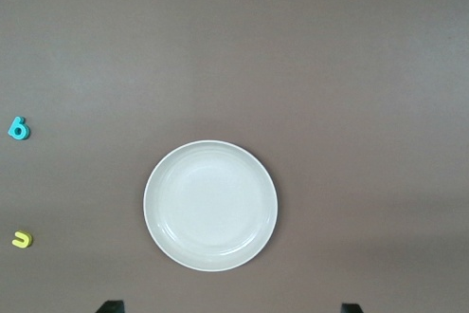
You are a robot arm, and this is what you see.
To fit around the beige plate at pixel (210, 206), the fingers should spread 200 millimetres.
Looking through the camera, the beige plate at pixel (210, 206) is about 561 millimetres away.
